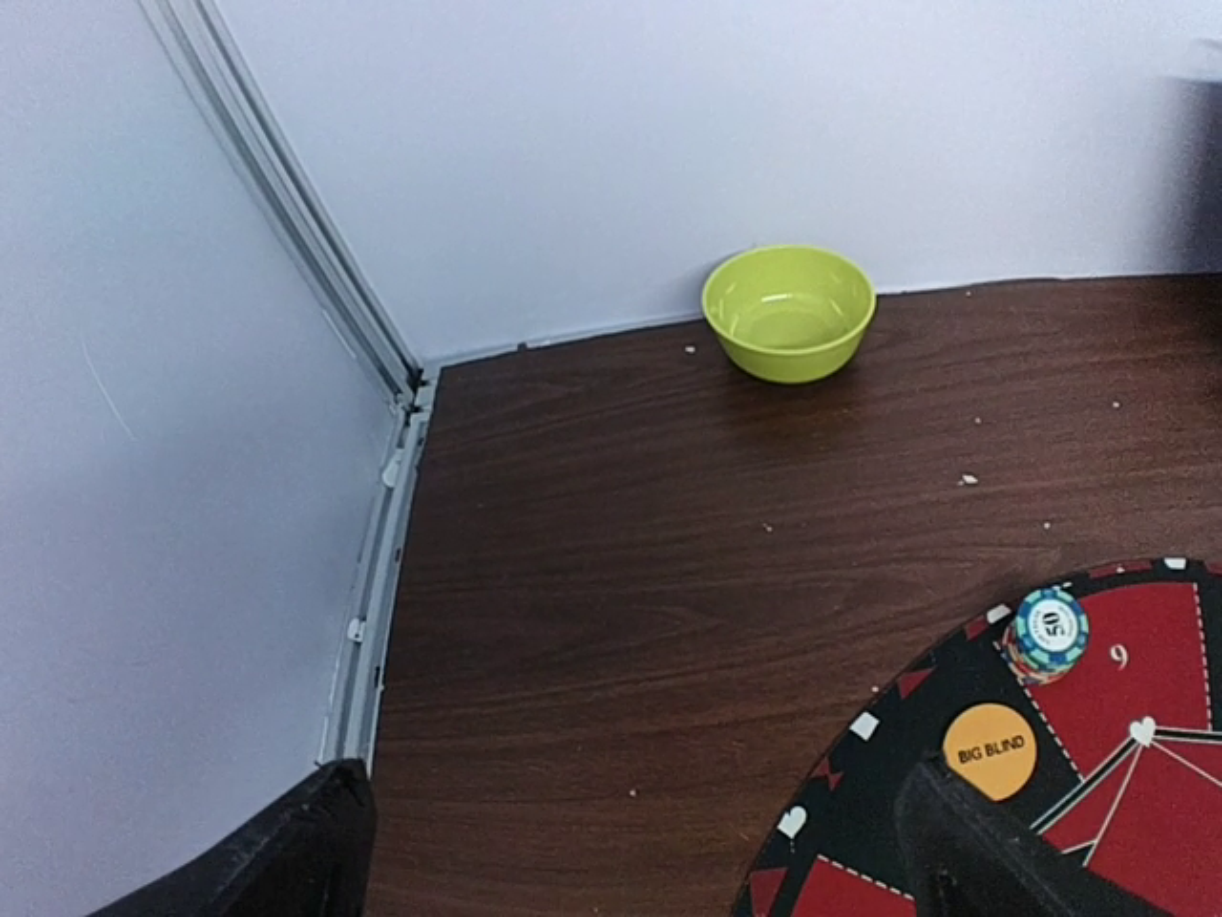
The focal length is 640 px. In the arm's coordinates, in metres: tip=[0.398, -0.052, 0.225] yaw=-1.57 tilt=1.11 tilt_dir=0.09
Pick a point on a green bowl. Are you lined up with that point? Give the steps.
Green bowl: pixel (787, 306)
Spot straight below the gripper: (727, 871)
Offset right in the image ≈ 0.073 m
Offset up in the image ≈ 0.347 m
Image right, in the arm's axes = (cos(yaw), sin(yaw)) = (cos(-1.57), sin(-1.57)) = (0.001, -1.000)
Image up, in the arm's axes = (-sin(yaw), cos(yaw)) = (1.000, 0.001)
Move = offset right · image right + offset up · image up = 0.073 · (0.001, -1.000) + 0.347 · (1.000, 0.001) = (0.347, -0.073) m
Target = tip + move = (0.398, -0.052) + (0.347, -0.073) = (0.745, -0.125) m
Length of the move = √(0.347² + (-0.073)²) = 0.355 m
Lined up (within 0.02 m)? 0.355 ≥ 0.02, so no
